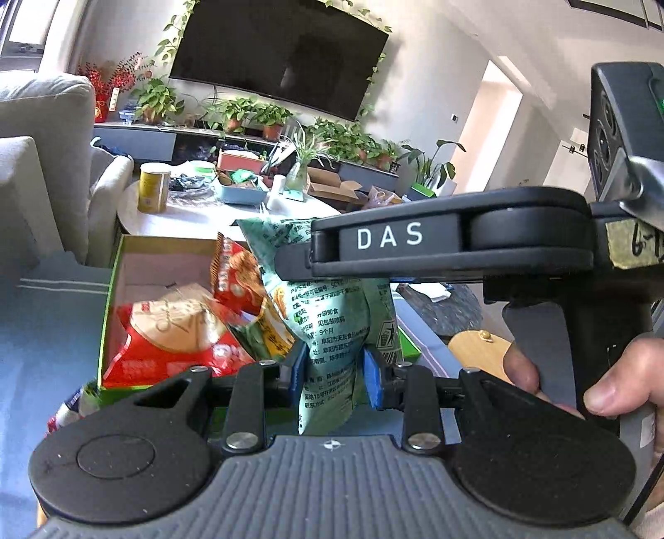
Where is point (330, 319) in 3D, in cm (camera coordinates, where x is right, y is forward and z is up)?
(-0.1, 11.9, -1.6)

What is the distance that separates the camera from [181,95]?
5.123 feet

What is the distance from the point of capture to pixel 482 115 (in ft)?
9.816

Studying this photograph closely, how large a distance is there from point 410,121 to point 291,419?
109.64 inches

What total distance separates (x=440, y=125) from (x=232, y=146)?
78.30 inches

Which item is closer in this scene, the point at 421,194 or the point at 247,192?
the point at 247,192

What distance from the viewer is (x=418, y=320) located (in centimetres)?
41.2

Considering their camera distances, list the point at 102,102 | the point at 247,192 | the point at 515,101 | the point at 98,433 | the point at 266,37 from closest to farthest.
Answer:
1. the point at 98,433
2. the point at 247,192
3. the point at 102,102
4. the point at 266,37
5. the point at 515,101

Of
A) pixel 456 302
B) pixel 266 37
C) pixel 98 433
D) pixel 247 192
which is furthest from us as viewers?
pixel 266 37

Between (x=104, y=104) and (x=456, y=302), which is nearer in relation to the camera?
(x=456, y=302)

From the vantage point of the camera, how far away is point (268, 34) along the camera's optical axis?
60.46 inches

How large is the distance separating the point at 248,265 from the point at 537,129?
4558mm

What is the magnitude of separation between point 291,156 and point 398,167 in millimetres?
1753

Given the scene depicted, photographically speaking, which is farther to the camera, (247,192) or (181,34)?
(181,34)

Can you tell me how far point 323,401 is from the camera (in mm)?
124

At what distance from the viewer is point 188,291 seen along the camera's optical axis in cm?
26.4

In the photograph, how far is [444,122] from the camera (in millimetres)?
2618

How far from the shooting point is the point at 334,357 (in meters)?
0.121

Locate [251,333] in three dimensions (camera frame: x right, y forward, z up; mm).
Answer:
(-61, 227, -42)

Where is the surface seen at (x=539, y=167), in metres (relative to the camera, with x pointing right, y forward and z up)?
(3.105, 3.697, 1.654)

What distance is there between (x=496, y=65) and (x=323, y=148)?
2.316 metres

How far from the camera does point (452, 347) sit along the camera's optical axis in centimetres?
55.5

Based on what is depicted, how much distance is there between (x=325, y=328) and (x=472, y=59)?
3.370 metres
